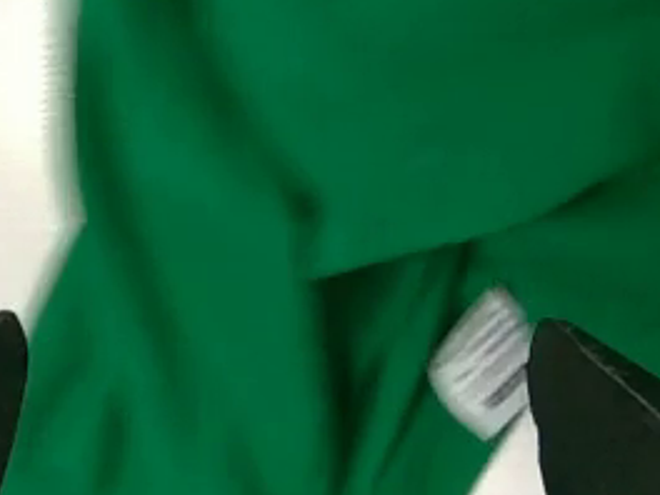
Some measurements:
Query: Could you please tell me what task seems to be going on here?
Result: Handling a piece of fabric, it seems.
Query: Compare the depth of the white label at <488, 366> and the point at <488, 1>. Which is farther? Reply in plain English.
Result: Farther: the white label
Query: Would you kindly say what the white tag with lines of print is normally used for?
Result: Giving product or care information.
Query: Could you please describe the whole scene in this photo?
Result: A crumpled piece of green fabric fills most of the view, lying on a pale surface, with a white tag bearing dark, unreadable lines of print at the lower right. Dark gripper fingers show at the left and right edges, and the picture is somewhat blurry.
